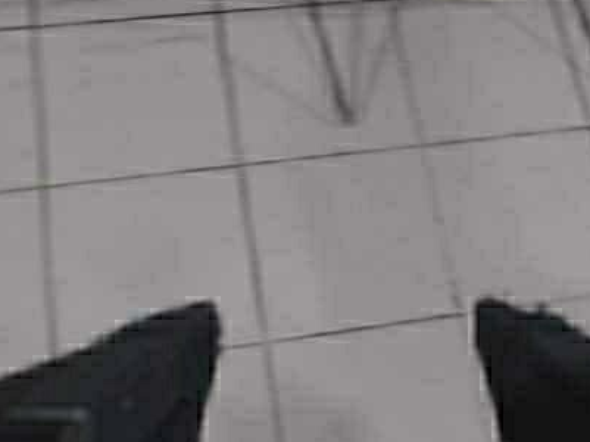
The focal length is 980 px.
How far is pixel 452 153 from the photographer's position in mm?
1422

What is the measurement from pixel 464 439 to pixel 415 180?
14.97 inches

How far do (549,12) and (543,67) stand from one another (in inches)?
4.07

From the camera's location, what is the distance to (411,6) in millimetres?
1514

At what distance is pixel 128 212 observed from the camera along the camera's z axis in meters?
1.343

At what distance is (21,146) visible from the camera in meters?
1.380

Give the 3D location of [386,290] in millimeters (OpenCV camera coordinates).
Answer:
(124, 96, 1322)

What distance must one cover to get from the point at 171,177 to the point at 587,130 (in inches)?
24.57

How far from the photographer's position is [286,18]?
1493mm

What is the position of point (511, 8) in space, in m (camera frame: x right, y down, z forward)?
(0.337, -0.332, 1.523)

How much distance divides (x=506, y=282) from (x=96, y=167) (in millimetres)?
591

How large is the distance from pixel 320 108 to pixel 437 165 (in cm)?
19.0

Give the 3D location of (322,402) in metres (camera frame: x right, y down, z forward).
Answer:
(0.036, 0.235, 1.247)

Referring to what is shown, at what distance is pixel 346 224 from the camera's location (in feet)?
4.463

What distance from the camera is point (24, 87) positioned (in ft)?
4.659

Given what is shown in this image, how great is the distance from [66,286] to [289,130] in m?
0.380

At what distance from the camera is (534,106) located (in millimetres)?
1451

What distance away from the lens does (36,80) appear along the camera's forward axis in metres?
1.426
